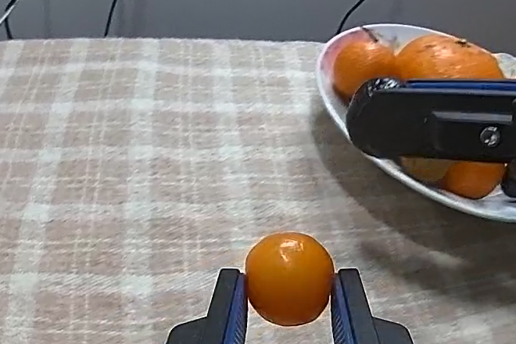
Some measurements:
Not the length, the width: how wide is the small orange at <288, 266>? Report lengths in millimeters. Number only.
21
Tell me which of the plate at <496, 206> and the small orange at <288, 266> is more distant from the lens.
plate
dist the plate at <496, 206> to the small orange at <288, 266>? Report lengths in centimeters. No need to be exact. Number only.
15
